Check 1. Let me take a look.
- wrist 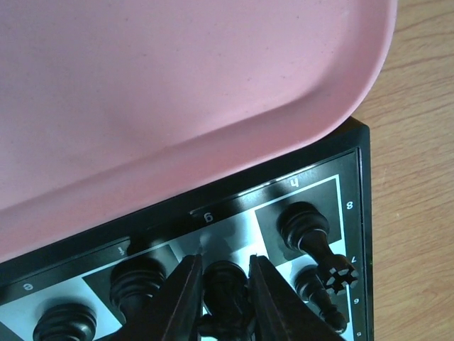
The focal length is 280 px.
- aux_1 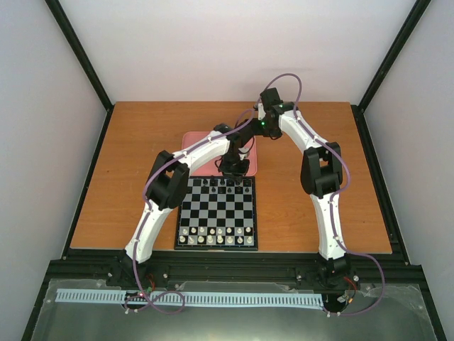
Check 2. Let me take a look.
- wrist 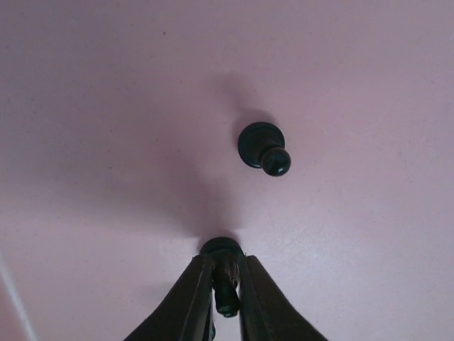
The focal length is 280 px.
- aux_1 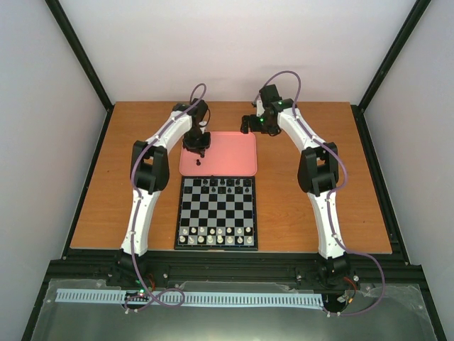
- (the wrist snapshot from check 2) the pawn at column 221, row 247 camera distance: 104mm.
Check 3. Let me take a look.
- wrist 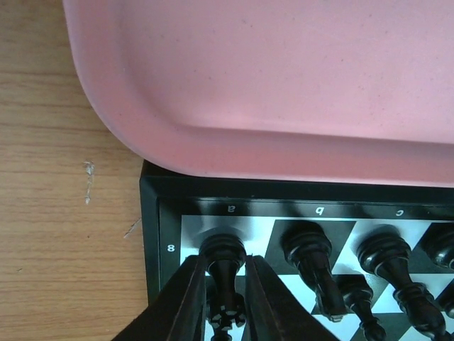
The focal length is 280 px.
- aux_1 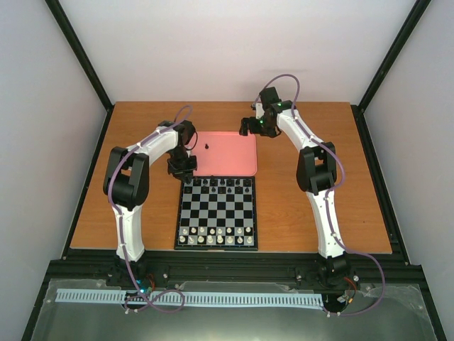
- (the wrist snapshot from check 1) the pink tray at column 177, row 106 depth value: 88mm.
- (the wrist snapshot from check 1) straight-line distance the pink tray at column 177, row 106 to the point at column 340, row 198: 68mm.
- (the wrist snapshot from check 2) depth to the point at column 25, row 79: 79mm.
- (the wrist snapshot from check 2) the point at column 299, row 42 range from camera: 86mm.
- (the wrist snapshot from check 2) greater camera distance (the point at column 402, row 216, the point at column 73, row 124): The point at column 402, row 216.
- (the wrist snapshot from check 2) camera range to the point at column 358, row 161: 104mm.
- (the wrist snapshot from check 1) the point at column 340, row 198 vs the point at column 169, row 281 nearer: The point at column 169, row 281.
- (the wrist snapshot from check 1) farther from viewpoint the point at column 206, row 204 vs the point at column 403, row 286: The point at column 403, row 286.
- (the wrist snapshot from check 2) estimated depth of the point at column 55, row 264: 102mm.
